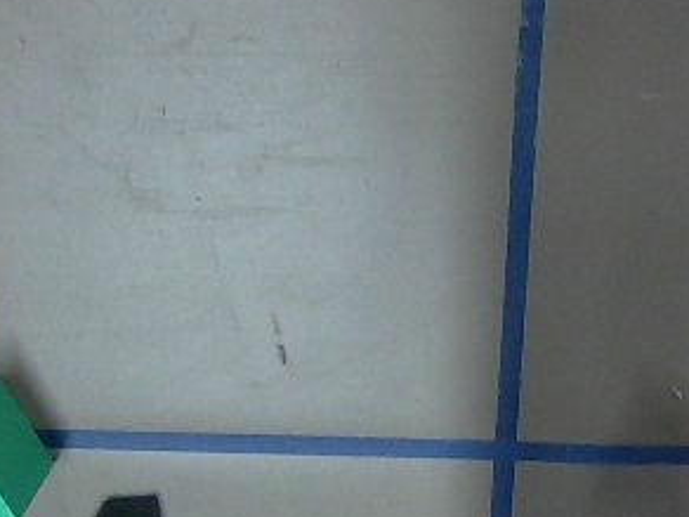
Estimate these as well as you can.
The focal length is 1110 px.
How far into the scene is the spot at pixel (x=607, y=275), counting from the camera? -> approximately 47.1 cm
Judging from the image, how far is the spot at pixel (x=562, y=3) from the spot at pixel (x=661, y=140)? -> approximately 7.1 cm
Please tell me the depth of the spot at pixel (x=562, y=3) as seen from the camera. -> approximately 43.7 cm
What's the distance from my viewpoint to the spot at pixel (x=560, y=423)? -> approximately 49.5 cm
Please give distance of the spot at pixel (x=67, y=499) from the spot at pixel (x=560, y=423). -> approximately 23.1 cm
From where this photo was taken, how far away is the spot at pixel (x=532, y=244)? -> approximately 46.9 cm
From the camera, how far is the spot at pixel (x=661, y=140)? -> approximately 45.1 cm
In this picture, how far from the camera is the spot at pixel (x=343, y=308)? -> approximately 48.4 cm
